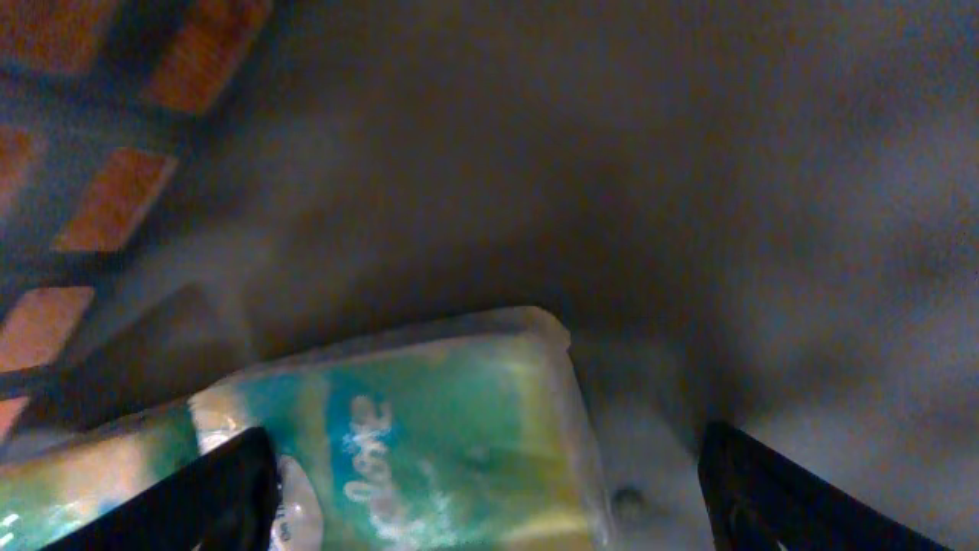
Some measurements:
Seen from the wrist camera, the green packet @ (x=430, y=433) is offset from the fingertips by 10 mm left.
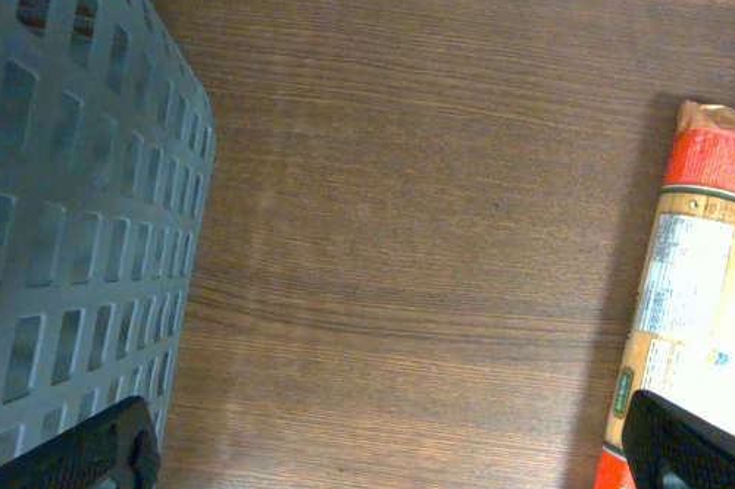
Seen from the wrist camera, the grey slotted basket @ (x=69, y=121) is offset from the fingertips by 120 mm left.
